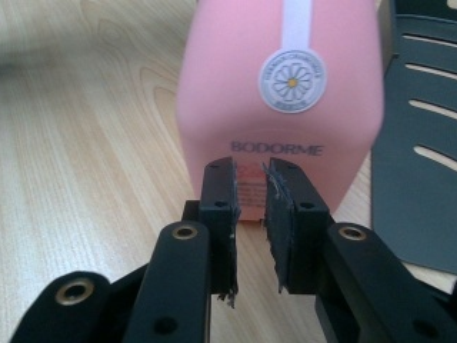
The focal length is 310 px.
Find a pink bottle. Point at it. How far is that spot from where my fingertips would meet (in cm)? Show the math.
Where the fingertips would meet: at (244, 189), depth ≈ 11.2 cm
Pink bottle: at (282, 87), depth ≈ 7.9 cm
Ahead = object depth - fingertip depth = 7.9 - 11.2 = -3.3 cm
Right of the fingertips ≈ 0.7 cm
Down from the fingertips ≈ -2.8 cm
Total distance = √(ahead² + right² + down²) = √((-3.3)² + 0.7² + (-2.8)²) = 4.4 cm
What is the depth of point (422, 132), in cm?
18.0
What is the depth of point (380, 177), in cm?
16.2
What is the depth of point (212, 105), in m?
0.08
